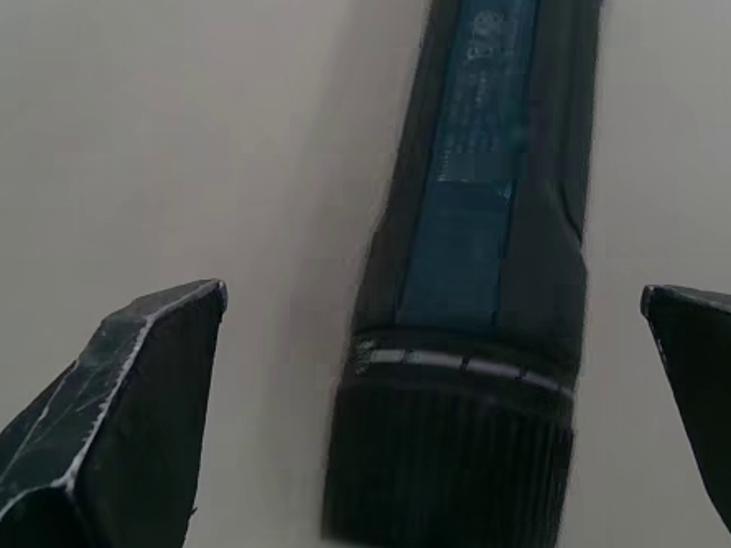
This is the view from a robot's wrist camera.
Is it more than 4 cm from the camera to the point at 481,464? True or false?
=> true
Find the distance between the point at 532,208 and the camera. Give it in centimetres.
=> 9 cm
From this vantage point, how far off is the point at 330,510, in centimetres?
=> 9 cm
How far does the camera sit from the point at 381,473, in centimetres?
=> 8 cm
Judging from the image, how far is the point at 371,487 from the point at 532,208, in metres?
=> 0.04 m
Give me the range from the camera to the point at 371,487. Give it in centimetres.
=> 8 cm
